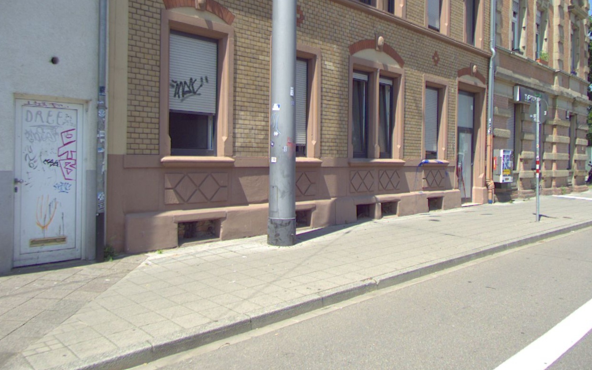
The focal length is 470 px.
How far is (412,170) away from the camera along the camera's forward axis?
11933 millimetres

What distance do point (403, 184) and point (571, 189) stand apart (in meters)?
12.4

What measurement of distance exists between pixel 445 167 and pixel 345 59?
4951 millimetres

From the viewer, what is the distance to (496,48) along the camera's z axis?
49.9ft

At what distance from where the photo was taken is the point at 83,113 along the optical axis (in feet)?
20.4

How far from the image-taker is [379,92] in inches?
457

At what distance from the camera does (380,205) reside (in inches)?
427

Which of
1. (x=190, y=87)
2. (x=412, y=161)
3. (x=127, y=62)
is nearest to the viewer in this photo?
(x=127, y=62)

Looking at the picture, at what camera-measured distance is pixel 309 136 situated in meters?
9.39

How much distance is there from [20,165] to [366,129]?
7.31 meters

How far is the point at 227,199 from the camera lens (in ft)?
25.7

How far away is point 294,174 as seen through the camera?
7.55 meters

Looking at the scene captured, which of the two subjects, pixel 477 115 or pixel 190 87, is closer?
pixel 190 87

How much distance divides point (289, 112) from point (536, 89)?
488 inches

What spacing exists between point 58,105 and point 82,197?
4.02 feet

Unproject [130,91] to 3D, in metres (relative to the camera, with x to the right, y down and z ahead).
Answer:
(-2.37, -1.27, 6.51)

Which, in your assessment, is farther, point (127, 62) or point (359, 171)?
point (359, 171)

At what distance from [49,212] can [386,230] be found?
5.83 meters

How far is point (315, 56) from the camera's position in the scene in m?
9.22

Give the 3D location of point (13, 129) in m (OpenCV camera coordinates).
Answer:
(-3.49, -0.66, 5.60)

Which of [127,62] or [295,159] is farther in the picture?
[295,159]

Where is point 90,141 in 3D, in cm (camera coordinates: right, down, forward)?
(-277, -56, 617)

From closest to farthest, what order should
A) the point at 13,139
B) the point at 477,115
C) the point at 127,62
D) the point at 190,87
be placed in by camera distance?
the point at 13,139 < the point at 127,62 < the point at 190,87 < the point at 477,115
